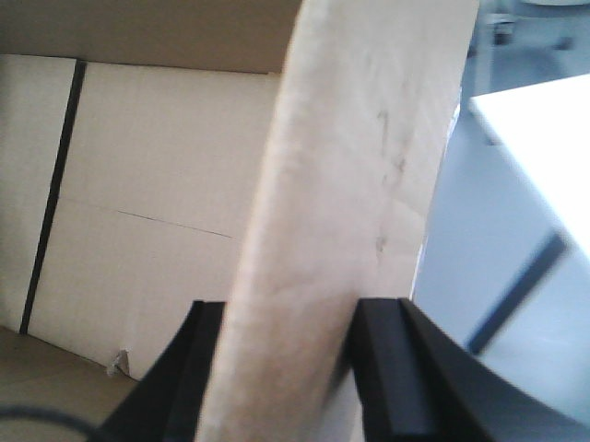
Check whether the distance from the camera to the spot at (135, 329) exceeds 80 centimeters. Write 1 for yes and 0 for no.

0

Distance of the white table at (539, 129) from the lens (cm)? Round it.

It's about 75 centimeters away.

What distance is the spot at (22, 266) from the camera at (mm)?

Approximately 418 millimeters.

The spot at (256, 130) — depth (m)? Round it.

Approximately 0.35 meters.

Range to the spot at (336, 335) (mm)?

Roughly 97 millimeters.

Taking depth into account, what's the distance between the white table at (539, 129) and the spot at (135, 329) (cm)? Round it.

About 69 centimeters, straight-line.

